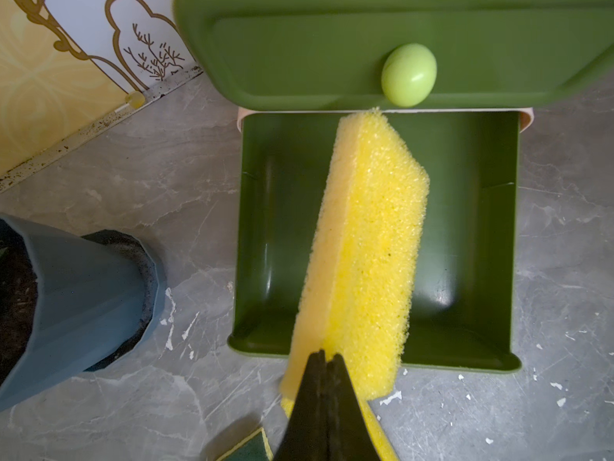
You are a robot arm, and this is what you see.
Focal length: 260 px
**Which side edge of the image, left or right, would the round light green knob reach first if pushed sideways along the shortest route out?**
right

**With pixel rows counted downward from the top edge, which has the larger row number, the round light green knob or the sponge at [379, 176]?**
the sponge

